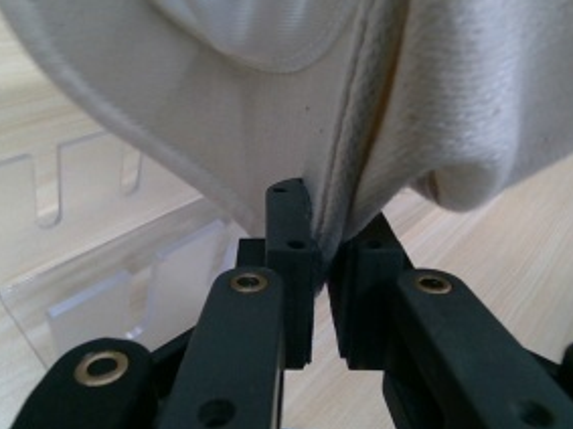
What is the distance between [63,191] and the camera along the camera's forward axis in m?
0.179

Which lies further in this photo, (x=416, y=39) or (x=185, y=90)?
(x=185, y=90)

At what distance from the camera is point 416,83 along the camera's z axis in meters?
0.075

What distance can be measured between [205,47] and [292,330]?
3.89 inches

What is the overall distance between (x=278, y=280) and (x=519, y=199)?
34.4 cm

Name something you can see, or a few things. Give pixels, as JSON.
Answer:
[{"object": "clear stand", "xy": [98, 258]}]

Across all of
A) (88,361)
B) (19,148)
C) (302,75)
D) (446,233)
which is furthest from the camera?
(446,233)

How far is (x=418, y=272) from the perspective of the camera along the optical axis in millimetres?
82

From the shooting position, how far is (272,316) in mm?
67

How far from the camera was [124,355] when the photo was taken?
6.2 centimetres

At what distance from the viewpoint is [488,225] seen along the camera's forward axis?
12.77 inches

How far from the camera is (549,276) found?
11.96 inches

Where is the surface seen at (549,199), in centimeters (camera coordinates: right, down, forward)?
(22.4, -1.3, 37.3)

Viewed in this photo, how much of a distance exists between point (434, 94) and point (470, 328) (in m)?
0.039

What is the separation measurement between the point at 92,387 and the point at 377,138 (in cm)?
6.3

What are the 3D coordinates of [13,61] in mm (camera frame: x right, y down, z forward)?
(-191, -107, 306)

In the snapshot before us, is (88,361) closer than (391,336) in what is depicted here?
Yes

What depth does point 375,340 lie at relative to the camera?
0.087 metres
